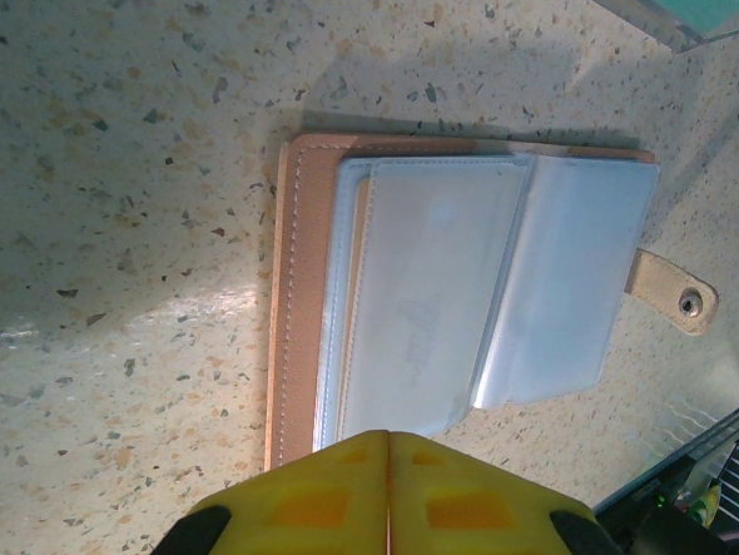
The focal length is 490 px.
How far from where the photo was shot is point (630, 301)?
24.7 cm

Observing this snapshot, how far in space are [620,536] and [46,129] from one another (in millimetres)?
473

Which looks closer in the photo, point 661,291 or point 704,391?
point 661,291

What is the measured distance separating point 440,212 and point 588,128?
80mm

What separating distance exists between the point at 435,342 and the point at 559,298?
6.4cm

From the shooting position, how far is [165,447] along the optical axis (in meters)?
0.122

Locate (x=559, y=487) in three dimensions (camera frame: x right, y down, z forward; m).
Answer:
(0.118, 0.131, 0.298)

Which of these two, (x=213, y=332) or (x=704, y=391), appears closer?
(x=213, y=332)

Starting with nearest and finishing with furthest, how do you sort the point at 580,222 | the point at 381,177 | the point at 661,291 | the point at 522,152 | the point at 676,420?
1. the point at 381,177
2. the point at 522,152
3. the point at 580,222
4. the point at 661,291
5. the point at 676,420

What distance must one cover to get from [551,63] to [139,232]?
0.409ft

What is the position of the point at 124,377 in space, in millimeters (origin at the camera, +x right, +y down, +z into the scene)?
(-54, 22, 108)

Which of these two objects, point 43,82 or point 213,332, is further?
point 213,332

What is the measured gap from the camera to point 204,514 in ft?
0.206

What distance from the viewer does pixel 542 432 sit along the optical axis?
249 millimetres

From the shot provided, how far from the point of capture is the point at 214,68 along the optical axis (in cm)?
9.4

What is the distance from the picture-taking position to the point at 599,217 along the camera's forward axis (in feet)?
0.579

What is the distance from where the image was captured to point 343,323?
0.414 ft

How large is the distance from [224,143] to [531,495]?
8.5cm

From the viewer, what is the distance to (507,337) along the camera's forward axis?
0.172 m

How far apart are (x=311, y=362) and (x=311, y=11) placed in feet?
0.268

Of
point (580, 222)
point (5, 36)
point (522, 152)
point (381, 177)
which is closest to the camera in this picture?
point (5, 36)

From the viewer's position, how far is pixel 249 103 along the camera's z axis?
100 millimetres

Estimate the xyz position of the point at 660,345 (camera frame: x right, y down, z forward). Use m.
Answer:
(0.185, 0.043, 0.303)
